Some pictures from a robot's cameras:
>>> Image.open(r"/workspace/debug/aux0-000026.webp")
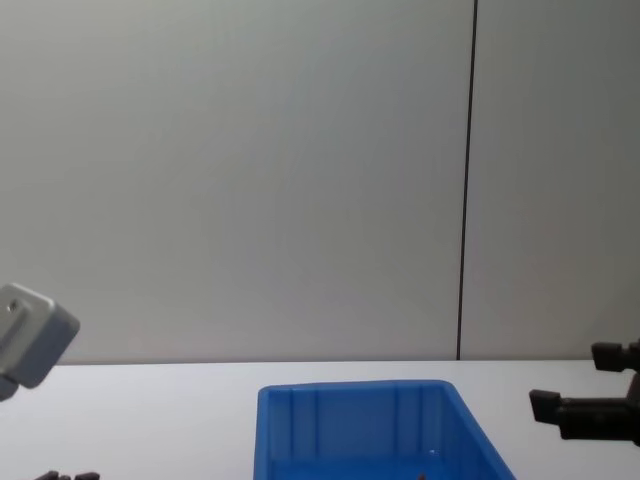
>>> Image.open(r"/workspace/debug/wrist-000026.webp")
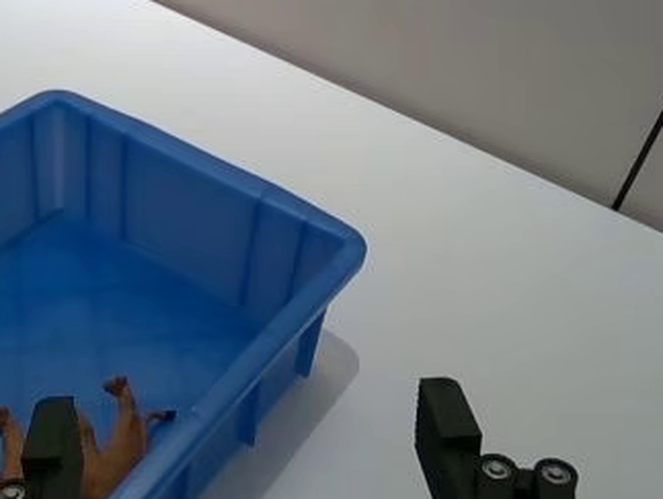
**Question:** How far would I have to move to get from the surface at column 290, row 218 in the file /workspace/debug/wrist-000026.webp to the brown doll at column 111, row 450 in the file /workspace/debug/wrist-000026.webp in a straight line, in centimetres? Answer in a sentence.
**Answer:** The direct distance between the surface at column 290, row 218 in the file /workspace/debug/wrist-000026.webp and the brown doll at column 111, row 450 in the file /workspace/debug/wrist-000026.webp works out to 12.1 centimetres.

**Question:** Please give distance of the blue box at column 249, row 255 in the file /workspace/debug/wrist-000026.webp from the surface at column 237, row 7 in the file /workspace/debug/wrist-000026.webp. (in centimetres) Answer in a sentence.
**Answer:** A straight line from the blue box at column 249, row 255 in the file /workspace/debug/wrist-000026.webp to the surface at column 237, row 7 in the file /workspace/debug/wrist-000026.webp would be 30.8 centimetres long.

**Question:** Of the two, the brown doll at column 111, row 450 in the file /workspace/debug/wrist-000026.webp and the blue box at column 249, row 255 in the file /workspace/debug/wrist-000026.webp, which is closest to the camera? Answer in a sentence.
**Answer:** Out of the brown doll at column 111, row 450 in the file /workspace/debug/wrist-000026.webp and the blue box at column 249, row 255 in the file /workspace/debug/wrist-000026.webp, closest to the camera is the brown doll.

